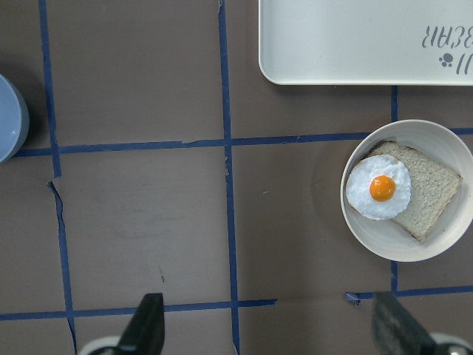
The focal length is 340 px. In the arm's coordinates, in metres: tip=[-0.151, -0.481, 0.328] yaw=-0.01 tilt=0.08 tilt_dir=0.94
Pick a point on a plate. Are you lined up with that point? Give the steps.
Plate: at (383, 248)
Spot straight below the gripper: (238, 208)
Error right in the picture ≈ 0.207 m
Error up in the picture ≈ -0.060 m
Picture right, in the arm's axes = (cos(yaw), sin(yaw)) = (cos(-0.01), sin(-0.01)) = (1.000, -0.010)
Picture up, in the arm's axes = (-sin(yaw), cos(yaw)) = (0.010, 1.000)
Move = error right × picture right + error up × picture up = 0.207 × (1.000, -0.010) + (-0.060) × (0.010, 1.000) = (0.206, -0.062) m
New position = tip + move = (-0.151, -0.481) + (0.206, -0.062) = (0.055, -0.543) m
Distance to move = √(0.206² + (-0.062)²) = 0.215 m
Lined up (within 0.02 m)? 0.215 ≥ 0.02, so no
